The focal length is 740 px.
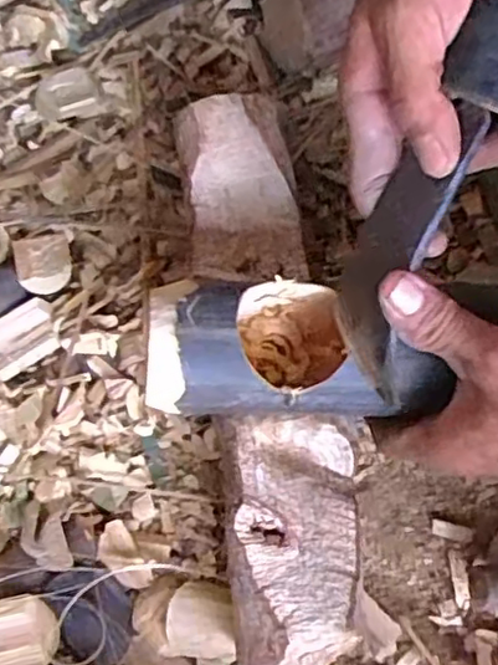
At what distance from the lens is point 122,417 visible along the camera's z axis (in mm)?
452

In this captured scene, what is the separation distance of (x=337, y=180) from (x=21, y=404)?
0.847 feet

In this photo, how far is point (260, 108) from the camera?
458 millimetres

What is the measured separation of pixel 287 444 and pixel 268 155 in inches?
6.72

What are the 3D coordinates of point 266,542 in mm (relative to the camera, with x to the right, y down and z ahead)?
(9, 112, 387)

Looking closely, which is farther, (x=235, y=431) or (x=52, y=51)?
(x=52, y=51)

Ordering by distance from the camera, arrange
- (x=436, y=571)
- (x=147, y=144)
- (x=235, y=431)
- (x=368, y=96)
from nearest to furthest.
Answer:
(x=368, y=96) → (x=235, y=431) → (x=436, y=571) → (x=147, y=144)

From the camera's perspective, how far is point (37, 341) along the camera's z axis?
458 mm

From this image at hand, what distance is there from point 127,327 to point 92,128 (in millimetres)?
145

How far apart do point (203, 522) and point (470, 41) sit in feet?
0.938

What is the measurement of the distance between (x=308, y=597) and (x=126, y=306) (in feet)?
0.694

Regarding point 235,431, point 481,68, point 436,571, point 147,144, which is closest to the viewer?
point 481,68

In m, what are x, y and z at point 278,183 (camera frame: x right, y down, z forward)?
(0.017, -0.087, 0.453)

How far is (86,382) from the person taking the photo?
0.453 m

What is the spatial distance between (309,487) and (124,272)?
182 mm

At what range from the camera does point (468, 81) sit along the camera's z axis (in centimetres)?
32.0

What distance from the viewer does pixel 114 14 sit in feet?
1.779

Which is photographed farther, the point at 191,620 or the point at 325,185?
the point at 325,185

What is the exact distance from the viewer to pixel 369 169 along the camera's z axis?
1.205 feet

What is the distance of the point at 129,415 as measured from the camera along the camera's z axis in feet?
1.485

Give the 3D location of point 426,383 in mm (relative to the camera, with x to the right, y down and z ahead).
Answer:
(87, 26, 374)

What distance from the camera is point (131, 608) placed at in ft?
1.383
